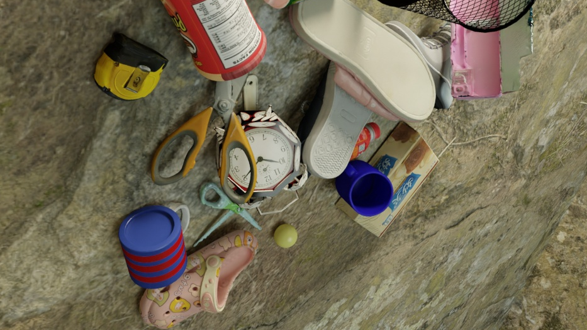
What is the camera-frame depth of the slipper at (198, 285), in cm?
85.1
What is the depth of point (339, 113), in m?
0.818
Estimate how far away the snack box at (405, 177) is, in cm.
114.5
